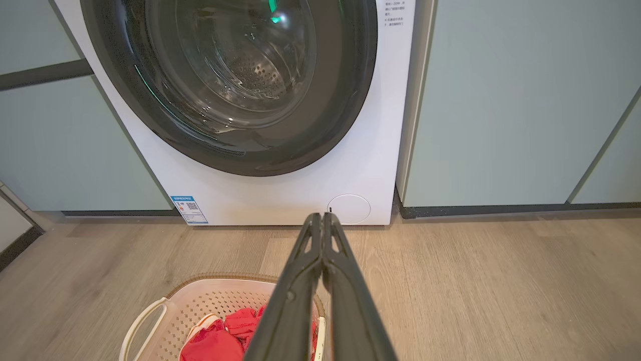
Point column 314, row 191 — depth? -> 24.7 inches
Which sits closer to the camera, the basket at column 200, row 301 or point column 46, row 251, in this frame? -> the basket at column 200, row 301
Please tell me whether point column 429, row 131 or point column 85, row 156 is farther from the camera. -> point column 85, row 156
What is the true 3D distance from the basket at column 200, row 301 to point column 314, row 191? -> 13.4 inches
